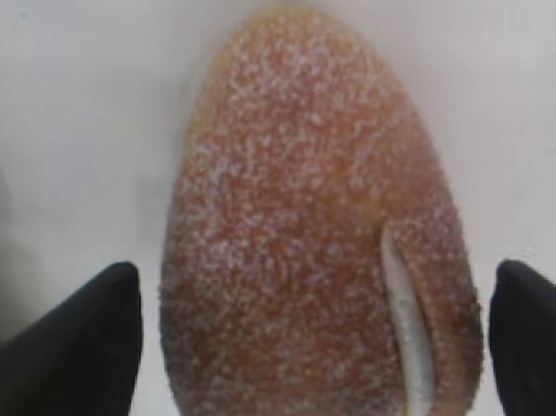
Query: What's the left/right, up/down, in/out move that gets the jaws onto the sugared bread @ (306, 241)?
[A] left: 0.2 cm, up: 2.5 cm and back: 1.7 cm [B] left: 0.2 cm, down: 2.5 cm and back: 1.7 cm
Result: A
